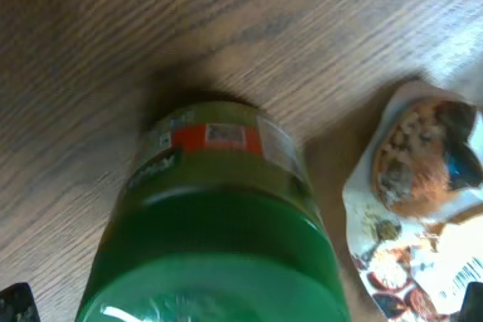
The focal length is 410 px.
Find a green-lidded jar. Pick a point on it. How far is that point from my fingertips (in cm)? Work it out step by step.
Where the fingertips would meet: pixel (250, 304), depth ≈ 9.5 cm
Green-lidded jar: pixel (214, 306), depth ≈ 8.5 cm
Forward = object depth − fingertip depth = 8.5 − 9.5 = -1.0 cm
Right of the fingertips ≈ -0.8 cm
Down from the fingertips ≈ -0.3 cm
Total distance = √(forward² + right² + down²) = √((-1.0)² + (-0.8)² + (-0.3)²) = 1.3 cm
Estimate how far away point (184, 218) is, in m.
0.09
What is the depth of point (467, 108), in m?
0.14
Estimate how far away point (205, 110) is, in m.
0.14
